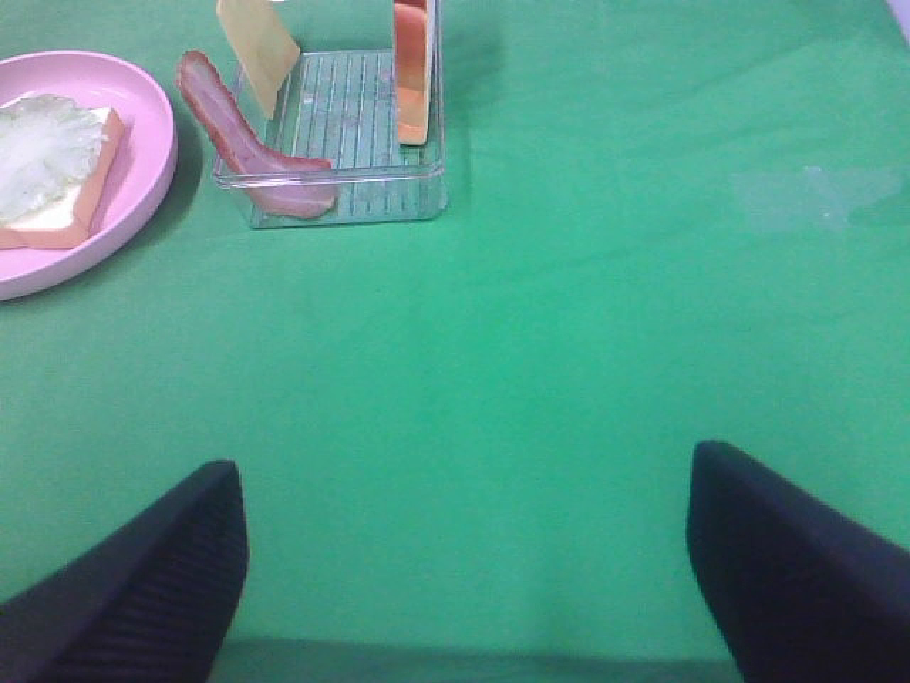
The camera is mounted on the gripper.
- The distance from the gripper fingertips to the yellow cheese slice at x=266, y=50 is what, in centimeters? Tell me briefly.
- 43.4 cm from the fingertips.
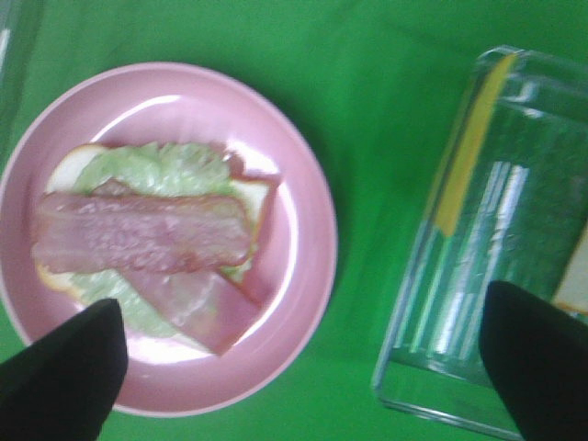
- The distance from the gripper fingertips to the bacon strip at x=130, y=231 is what, in centimeters? Tell me briefly.
- 18.0 cm from the fingertips.
